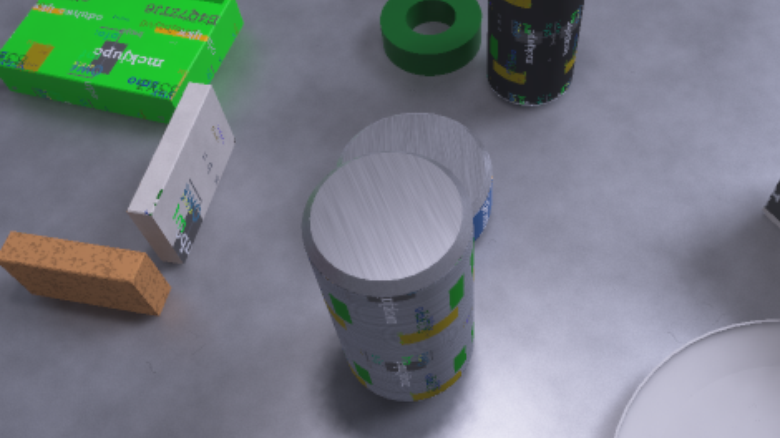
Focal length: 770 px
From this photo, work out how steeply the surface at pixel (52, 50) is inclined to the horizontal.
0°.

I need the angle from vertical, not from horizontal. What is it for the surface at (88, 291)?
0°.

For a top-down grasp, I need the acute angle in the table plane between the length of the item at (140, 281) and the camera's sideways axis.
13°.

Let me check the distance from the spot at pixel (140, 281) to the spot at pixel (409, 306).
0.169 m.

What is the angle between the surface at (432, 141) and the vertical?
90°.

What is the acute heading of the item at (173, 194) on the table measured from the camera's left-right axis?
76°.

